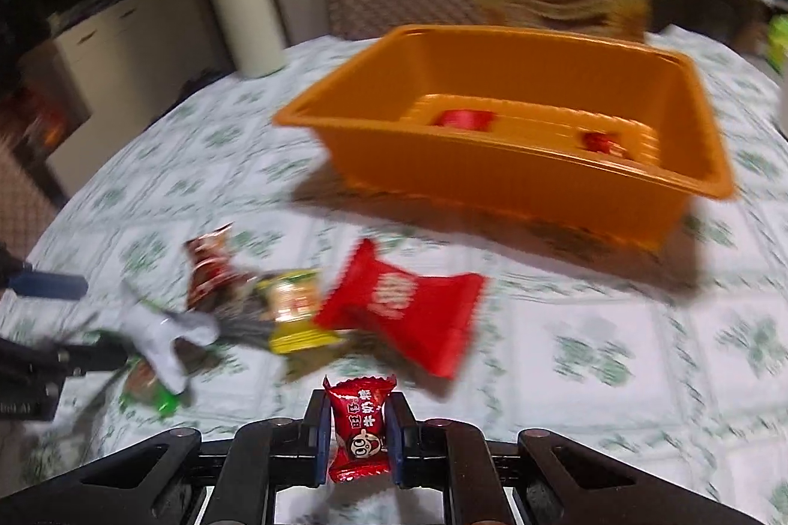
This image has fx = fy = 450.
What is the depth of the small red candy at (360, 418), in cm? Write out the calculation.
True size ≈ 3.1 cm
Endpoints: (359, 377), (363, 477)
Apparent size = sqrt((363 - 359)^2 + (477 - 377)^2) = 100 px
Distance = focal length * true size / apparent size = 450 * 3.1 / 100 = 13.9 cm
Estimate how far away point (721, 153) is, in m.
0.170
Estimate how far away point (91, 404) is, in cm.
23.7
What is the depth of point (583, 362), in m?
0.191
